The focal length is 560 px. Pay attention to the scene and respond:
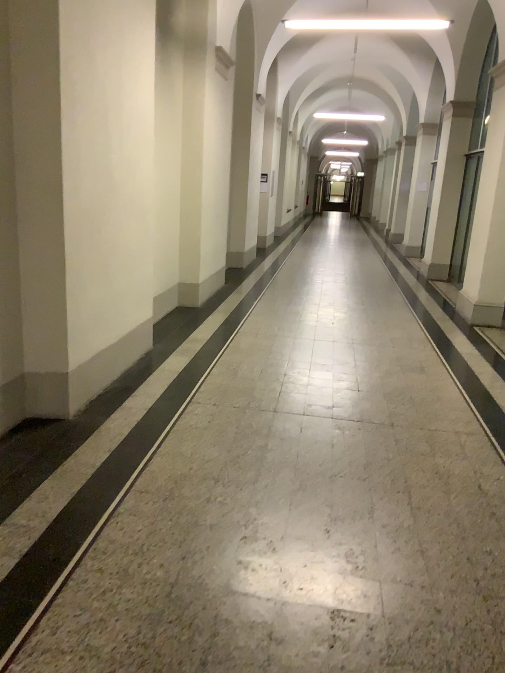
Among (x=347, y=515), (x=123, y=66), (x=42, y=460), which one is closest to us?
(x=347, y=515)

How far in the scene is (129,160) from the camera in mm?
4277

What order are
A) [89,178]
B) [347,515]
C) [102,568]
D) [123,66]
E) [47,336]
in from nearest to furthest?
[102,568], [347,515], [47,336], [89,178], [123,66]

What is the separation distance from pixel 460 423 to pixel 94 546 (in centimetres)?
262

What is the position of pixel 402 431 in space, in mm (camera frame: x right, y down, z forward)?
(998, 675, 3703)

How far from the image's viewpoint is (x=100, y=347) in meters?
4.09

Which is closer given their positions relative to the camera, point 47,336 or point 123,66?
point 47,336

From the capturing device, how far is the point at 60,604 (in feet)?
6.66

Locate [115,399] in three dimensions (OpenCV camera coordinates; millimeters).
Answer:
(-956, 497, 3945)

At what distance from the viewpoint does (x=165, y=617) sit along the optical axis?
6.55ft

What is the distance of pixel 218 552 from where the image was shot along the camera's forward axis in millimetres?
2375

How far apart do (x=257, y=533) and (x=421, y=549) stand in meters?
0.72

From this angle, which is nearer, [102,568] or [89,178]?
[102,568]

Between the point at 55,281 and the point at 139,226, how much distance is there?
1.50 m

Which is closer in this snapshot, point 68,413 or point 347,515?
point 347,515

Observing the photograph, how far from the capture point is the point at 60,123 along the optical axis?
320 centimetres

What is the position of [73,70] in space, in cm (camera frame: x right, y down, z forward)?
(-104, -152, 329)

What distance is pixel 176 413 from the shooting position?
3.78 metres

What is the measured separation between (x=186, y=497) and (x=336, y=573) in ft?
2.76

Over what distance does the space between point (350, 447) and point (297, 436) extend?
0.33 meters

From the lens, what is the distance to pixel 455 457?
338cm

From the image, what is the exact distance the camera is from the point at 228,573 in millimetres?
2250

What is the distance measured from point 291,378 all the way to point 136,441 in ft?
5.21
